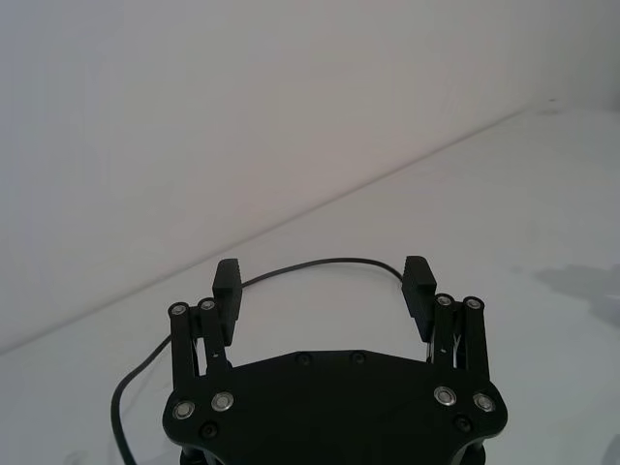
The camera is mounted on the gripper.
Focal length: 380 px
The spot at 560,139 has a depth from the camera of 56.9 centimetres.
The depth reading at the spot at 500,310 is 31.0 centimetres.
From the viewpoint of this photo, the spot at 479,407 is 9.8 centimetres away.
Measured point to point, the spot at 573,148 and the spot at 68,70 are 62.2 centimetres apart.
